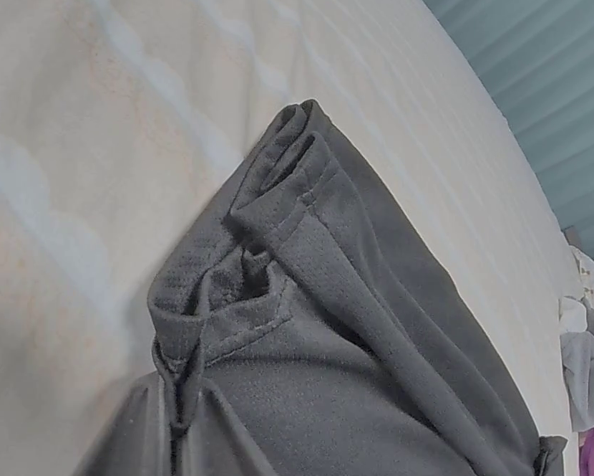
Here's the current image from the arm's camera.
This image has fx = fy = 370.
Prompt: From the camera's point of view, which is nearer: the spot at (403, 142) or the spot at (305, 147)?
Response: the spot at (305, 147)

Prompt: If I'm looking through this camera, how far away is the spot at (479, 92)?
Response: 928 millimetres

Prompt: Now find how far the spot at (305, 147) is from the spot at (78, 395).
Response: 145 millimetres

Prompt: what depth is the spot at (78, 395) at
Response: 82 millimetres

